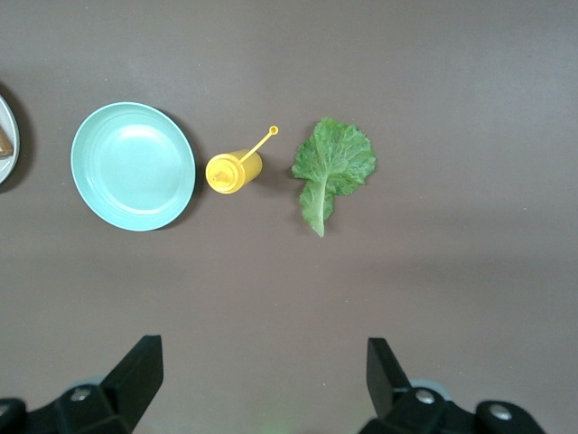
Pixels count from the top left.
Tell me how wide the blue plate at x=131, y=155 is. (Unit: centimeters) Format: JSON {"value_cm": 19.8}
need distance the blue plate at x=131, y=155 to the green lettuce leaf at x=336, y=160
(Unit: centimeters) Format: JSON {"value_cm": 32.3}
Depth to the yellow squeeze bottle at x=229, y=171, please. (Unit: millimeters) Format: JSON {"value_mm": 399}
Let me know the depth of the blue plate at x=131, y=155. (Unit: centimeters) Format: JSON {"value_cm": 55.3}
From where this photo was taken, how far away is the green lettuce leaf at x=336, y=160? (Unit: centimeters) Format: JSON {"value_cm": 52.0}
